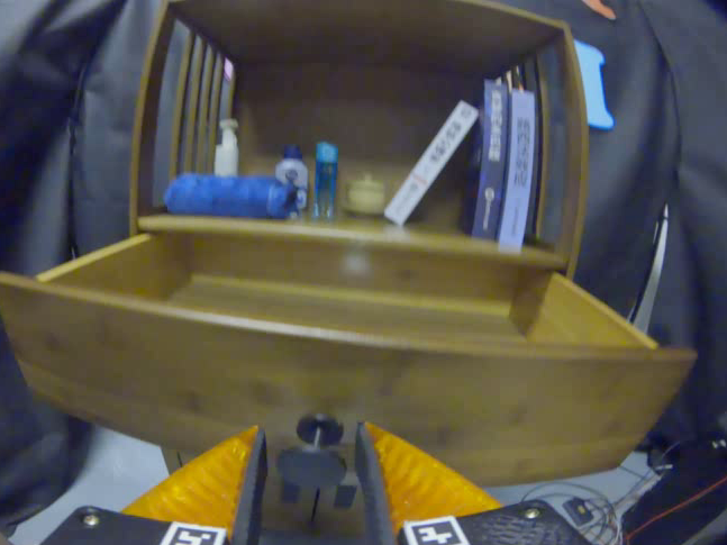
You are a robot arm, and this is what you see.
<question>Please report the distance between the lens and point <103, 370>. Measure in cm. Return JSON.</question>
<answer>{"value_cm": 17.0}</answer>
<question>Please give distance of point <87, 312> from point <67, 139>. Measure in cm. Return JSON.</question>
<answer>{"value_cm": 72.7}</answer>
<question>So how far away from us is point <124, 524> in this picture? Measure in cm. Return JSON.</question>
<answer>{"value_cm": 5.2}</answer>
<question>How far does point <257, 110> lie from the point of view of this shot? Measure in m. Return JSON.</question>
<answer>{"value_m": 0.661}</answer>
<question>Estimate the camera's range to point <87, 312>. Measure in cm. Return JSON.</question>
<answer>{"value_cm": 15.7}</answer>
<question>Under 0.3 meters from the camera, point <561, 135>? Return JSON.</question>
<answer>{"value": false}</answer>
